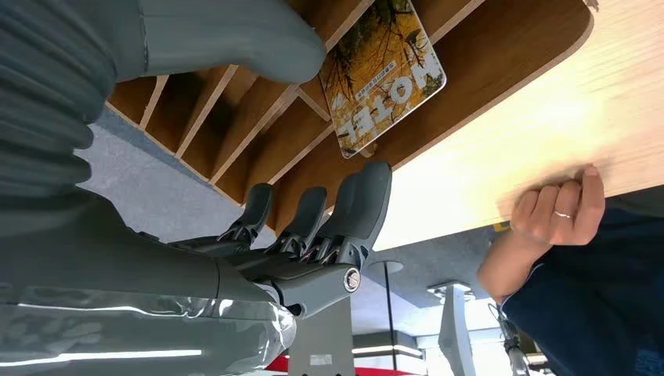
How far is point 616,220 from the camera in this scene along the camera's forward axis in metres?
0.516

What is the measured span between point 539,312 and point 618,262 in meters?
0.135

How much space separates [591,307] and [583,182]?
0.960 feet

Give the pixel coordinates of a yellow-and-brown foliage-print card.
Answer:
(384, 74)

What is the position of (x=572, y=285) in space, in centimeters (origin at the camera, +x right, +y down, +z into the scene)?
(37.0, 15.1, 53.3)

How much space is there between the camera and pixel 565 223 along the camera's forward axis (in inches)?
13.55

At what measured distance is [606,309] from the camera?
509 mm

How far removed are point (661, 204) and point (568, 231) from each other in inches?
9.44

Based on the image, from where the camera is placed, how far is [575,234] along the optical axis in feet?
1.119

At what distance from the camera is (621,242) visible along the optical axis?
522mm

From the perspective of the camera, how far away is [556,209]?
352 mm

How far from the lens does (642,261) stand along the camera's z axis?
49.7 centimetres

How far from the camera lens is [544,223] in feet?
1.182

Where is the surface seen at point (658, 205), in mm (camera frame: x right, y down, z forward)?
(440, 25, 467)
